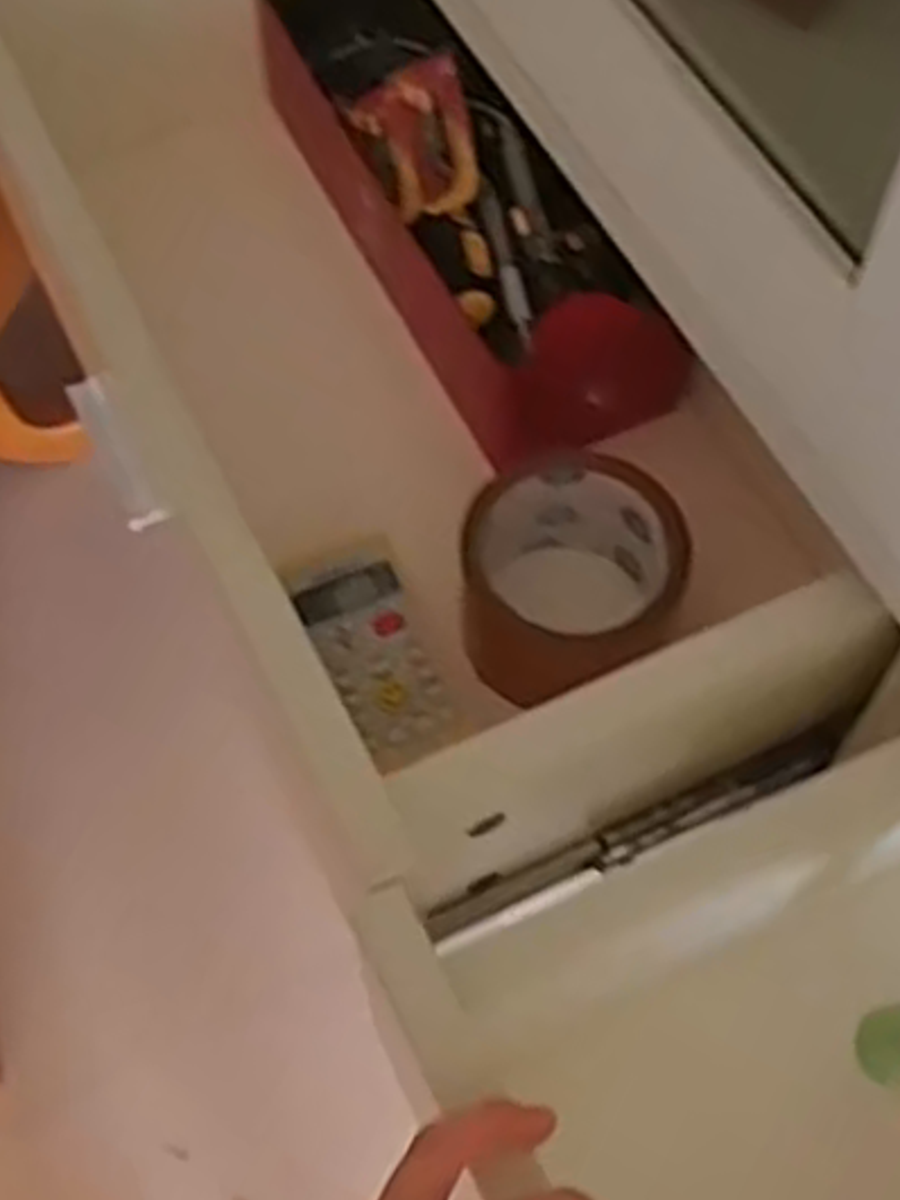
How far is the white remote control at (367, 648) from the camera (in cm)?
55.9
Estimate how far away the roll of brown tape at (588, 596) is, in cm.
57.5
